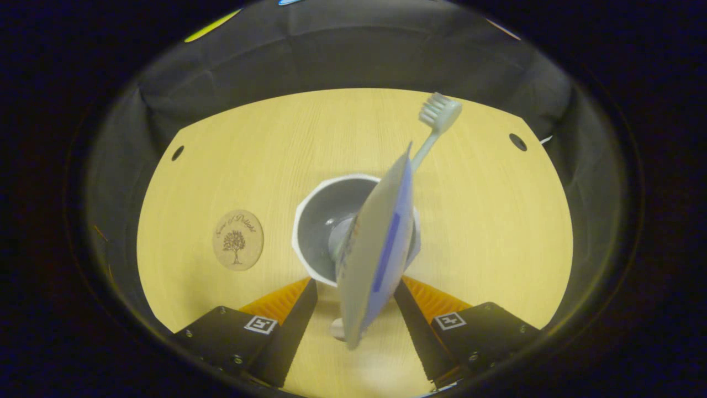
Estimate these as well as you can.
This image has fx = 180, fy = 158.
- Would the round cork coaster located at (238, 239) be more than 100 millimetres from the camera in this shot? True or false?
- true
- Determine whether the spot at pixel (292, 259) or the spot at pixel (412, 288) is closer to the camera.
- the spot at pixel (412, 288)
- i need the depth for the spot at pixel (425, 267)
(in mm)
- approx. 175 millimetres
